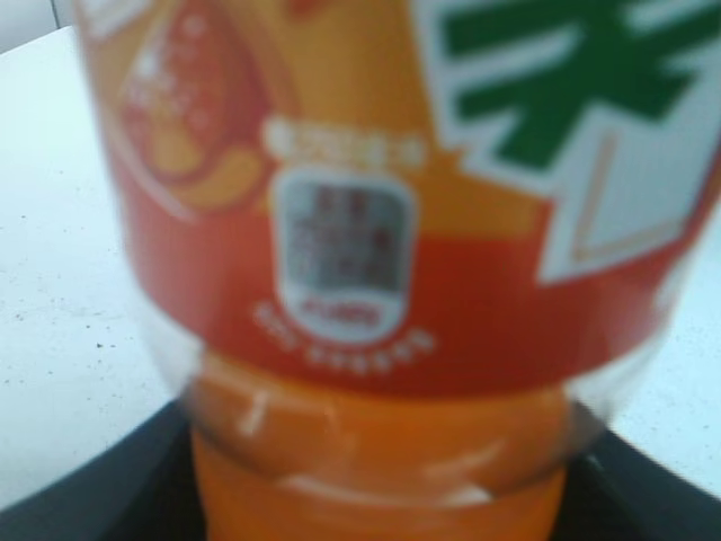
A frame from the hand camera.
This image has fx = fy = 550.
Distance between the spot at (64, 125) and the spot at (718, 400) please
[a] 36.2 centimetres
[b] 55.5 centimetres
-> a
Which has the larger distance to the camera, the spot at (64, 125) or the spot at (113, 241)?
[a] the spot at (64, 125)
[b] the spot at (113, 241)
-> a
What's the distance from my viewpoint to the spot at (45, 448)?
[a] 9.1 centimetres
[b] 16.6 centimetres
-> b
Which one is more in the foreground, the spot at (105, 374) or the spot at (103, 212)?
[a] the spot at (103, 212)
[b] the spot at (105, 374)
-> b
does the camera sit more than 10 centimetres from the spot at (700, 306)
[a] Yes
[b] No
-> a
Report the depth value at the spot at (718, 400).
[a] 18.8 centimetres
[b] 8.7 centimetres
-> a
Report the point-to-point distance between the spot at (105, 374) and the spot at (45, 448).
[a] 2.9 centimetres
[b] 20.6 centimetres
[c] 5.6 centimetres
[d] 10.8 centimetres
-> a
